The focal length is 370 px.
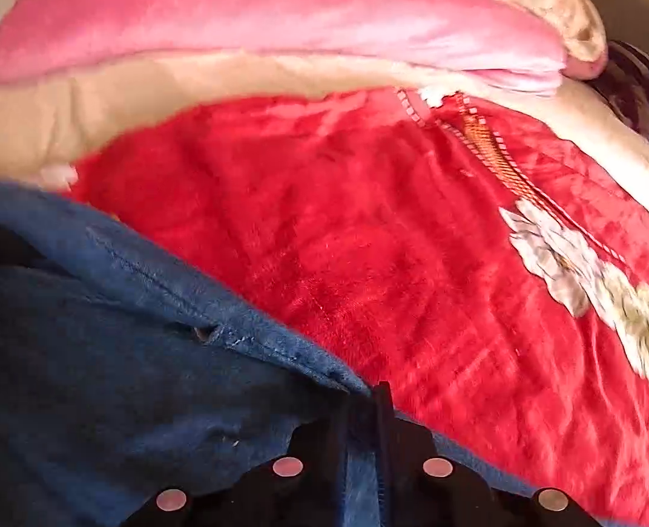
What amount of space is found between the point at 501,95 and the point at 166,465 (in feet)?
2.064

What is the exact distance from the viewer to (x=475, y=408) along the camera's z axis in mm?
135

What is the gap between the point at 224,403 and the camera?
0.118 m

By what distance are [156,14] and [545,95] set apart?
0.686 metres

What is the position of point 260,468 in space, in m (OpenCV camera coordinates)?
(-0.015, 0.044, 0.073)

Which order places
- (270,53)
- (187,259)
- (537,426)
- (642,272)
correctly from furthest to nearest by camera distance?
(270,53)
(642,272)
(187,259)
(537,426)

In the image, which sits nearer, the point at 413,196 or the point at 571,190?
the point at 413,196

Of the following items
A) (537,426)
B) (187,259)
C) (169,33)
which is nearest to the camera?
(537,426)

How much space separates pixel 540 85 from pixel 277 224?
26.21 inches

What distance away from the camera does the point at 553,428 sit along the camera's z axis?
13.2cm

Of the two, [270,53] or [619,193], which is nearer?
[619,193]

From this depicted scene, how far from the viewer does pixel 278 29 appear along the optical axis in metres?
0.412

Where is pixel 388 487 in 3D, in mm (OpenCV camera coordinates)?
(13, 48, 70)

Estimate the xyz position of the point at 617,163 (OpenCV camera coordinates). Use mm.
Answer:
(482, -187, 472)

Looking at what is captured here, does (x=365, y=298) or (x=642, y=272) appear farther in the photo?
(x=642, y=272)

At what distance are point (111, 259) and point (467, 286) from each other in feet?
0.524

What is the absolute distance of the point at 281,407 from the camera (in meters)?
0.120

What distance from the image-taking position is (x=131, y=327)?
0.129m

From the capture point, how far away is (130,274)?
0.415 ft

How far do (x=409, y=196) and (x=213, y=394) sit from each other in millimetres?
157

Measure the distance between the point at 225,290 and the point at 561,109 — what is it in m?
0.745

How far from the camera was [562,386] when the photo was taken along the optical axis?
5.80 inches

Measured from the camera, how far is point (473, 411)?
0.438 feet
